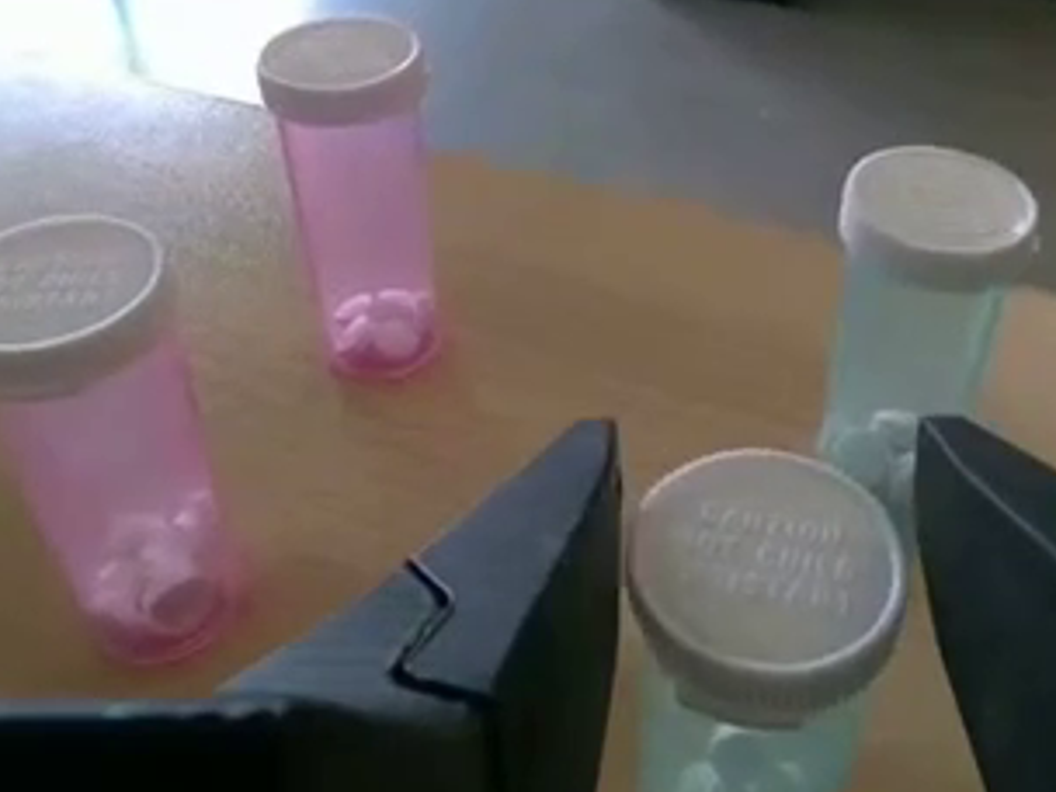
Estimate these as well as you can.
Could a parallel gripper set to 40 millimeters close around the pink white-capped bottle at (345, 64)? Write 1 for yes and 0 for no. 1
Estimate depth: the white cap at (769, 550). ~99 millimeters.
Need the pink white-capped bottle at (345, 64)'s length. ~65 millimeters.
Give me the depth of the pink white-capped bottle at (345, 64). ~177 millimeters.
